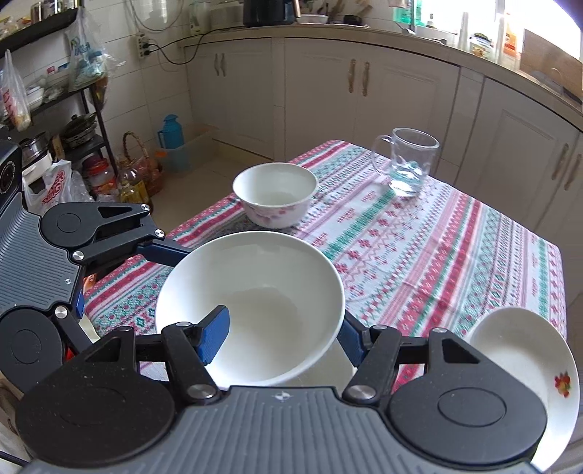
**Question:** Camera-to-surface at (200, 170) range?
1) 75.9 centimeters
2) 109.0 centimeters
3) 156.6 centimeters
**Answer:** 3

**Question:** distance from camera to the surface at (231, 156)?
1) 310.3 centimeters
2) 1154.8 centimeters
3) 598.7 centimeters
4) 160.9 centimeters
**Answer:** 4

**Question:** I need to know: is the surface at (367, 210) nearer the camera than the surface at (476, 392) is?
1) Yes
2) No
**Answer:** 2

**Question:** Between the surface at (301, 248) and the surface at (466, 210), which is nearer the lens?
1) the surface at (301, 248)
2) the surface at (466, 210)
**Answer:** 1

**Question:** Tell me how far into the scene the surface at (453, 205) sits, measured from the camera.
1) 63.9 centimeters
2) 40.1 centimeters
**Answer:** 2

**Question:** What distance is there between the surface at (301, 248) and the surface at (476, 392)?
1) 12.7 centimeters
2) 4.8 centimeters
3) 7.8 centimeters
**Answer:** 1

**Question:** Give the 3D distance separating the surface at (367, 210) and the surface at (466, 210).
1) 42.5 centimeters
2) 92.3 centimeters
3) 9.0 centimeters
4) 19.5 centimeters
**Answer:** 4

